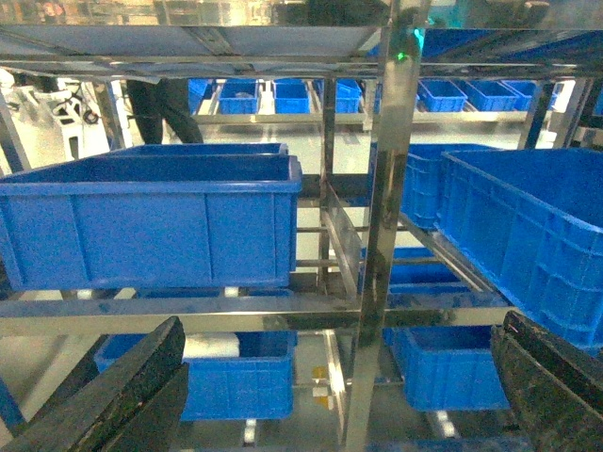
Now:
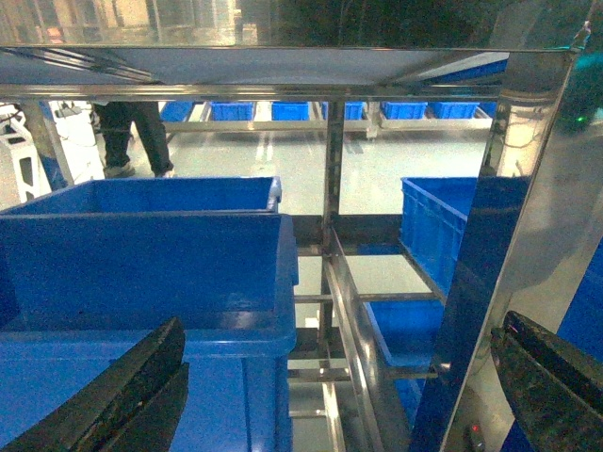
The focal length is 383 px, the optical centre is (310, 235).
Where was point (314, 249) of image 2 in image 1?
[313, 201]
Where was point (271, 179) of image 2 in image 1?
[279, 144]
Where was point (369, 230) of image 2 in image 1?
[358, 187]
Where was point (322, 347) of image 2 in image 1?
[321, 289]
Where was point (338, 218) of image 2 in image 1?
[332, 178]
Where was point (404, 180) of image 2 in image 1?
hidden
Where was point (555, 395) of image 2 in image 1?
on the gripper
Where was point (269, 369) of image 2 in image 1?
[287, 209]
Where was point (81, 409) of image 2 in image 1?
on the gripper
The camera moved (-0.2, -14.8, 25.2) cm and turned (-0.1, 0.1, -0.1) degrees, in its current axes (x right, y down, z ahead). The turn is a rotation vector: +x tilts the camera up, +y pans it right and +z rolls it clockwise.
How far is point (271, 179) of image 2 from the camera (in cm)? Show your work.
Match in image 1: (279, 144)
Lens distortion: small
Corrected for the turn = (279, 144) rotated by (0.1, -0.1, 0.1) degrees = (278, 143)
Disparity in y = 143 - 179 = -36 px
Pixels from centre = 143 - 235 = -92 px
Depth = (focal length · move down - pixels from centre · move ahead) / disparity = (383 · (-14.8) - (-92) · 25.2) / (-36) = (-5668.4 - (-2318.4)) / (-36) = -3350 / (-36) = 93.1 cm
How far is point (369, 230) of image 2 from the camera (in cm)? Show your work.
Match in image 1: (358, 187)
Lens distortion: small
Corrected for the turn = (358, 187) rotated by (0.1, -0.1, 0.1) degrees = (357, 186)
Disparity in y = 186 - 230 = -44 px
Pixels from centre = 186 - 235 = -49 px
Depth = (focal length · move down - pixels from centre · move ahead) / disparity = (383 · (-14.8) - (-49) · 25.2) / (-44) = (-5668.4 - (-1234.8)) / (-44) = -4433.6 / (-44) = 100.8 cm
